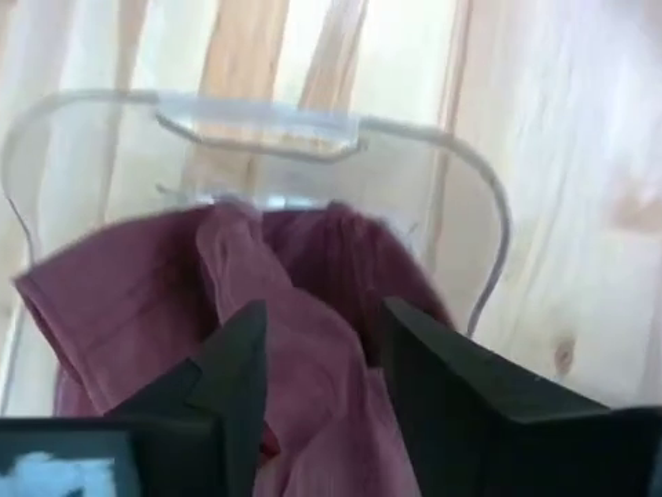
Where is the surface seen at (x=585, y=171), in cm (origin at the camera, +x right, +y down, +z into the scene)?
(12.7, -3.9, 23.6)

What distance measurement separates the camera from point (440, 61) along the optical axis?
0.244 meters

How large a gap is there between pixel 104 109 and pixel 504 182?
0.230 metres

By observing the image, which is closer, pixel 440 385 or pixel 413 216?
pixel 440 385

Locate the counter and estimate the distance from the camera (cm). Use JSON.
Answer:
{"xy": [567, 207], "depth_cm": 23.5}

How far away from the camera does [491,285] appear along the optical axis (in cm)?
23.5

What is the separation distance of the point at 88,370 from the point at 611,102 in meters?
0.271

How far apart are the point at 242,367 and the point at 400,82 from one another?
21.1 centimetres

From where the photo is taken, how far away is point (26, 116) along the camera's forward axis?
25.9cm

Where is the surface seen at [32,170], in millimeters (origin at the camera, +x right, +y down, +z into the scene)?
(-182, -48, 257)

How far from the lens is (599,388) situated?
0.229 meters

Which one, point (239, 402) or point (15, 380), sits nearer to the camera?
point (239, 402)

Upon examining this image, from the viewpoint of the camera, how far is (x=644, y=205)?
0.233 m

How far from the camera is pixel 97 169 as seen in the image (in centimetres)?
25.4

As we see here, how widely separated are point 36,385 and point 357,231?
0.213 meters

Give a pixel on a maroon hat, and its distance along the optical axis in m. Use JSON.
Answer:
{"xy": [174, 298], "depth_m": 0.183}

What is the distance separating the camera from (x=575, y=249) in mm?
234

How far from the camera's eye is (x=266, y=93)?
24.9 cm

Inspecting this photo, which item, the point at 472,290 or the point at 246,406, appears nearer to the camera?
the point at 246,406

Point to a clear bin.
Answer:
(262, 123)
